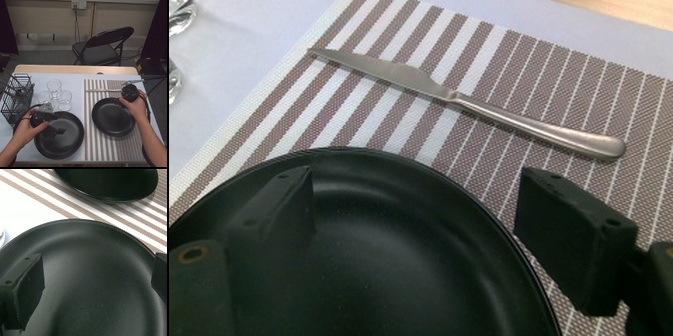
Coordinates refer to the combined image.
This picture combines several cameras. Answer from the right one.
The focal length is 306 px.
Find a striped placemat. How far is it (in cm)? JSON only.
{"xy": [513, 62], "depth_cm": 22.8}
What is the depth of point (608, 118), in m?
0.20
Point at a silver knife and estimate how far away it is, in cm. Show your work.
Location: (455, 97)
Endpoints: (317, 48), (621, 154)
Apparent span = √((621 - 317)² + (154 - 48)²) = 322 px
True span ≈ 22.6 cm
Distance from the camera = focal length × true span / apparent span = 306 × 22.6 / 322 = 21.5 cm
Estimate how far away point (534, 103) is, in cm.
21.1
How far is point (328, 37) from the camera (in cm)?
25.6
